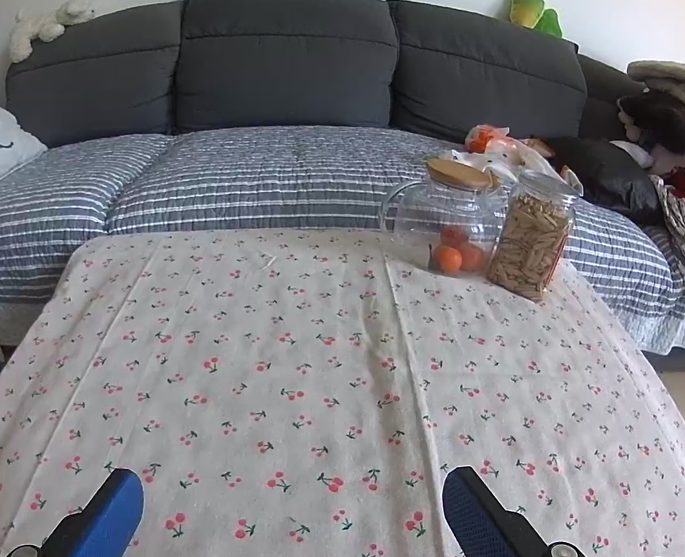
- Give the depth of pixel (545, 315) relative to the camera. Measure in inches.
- approx. 18.0 in
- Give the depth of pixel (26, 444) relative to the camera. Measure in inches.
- approx. 8.9 in
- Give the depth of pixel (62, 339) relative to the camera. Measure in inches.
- approx. 13.5 in
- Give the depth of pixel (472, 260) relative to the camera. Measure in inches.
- approx. 19.5 in
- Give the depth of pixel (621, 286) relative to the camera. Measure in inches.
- approx. 26.5 in
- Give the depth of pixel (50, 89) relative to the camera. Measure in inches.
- approx. 32.3 in
